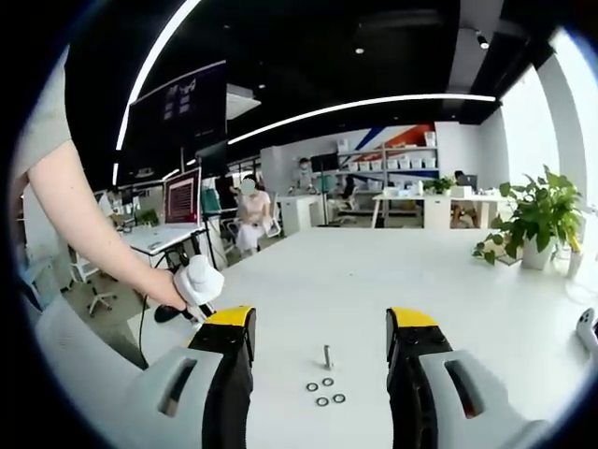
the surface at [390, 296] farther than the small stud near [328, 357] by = 20.5 centimeters.
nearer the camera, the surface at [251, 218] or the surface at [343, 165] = The surface at [251, 218].
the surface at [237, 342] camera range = 7.0 centimeters.
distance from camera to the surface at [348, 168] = 572.2 centimeters.
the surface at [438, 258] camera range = 63.0 centimeters.
